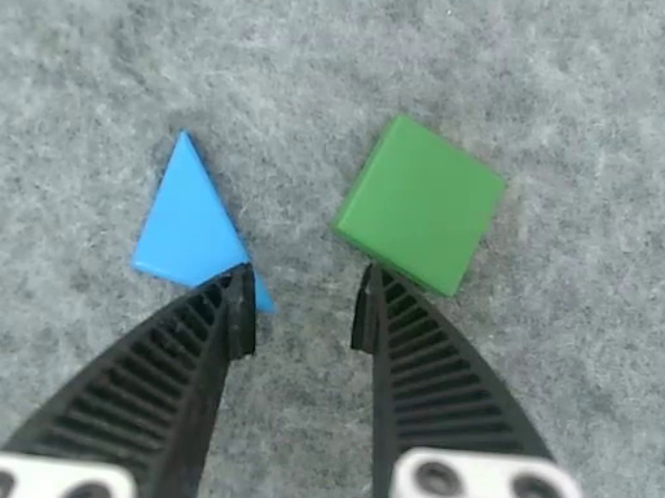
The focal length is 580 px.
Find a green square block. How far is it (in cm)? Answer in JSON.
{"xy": [418, 208], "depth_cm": 15.0}
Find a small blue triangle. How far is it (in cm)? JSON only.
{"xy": [188, 245], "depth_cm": 13.7}
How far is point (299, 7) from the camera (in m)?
0.160
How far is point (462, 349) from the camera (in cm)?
10.1
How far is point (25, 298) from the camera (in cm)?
13.4
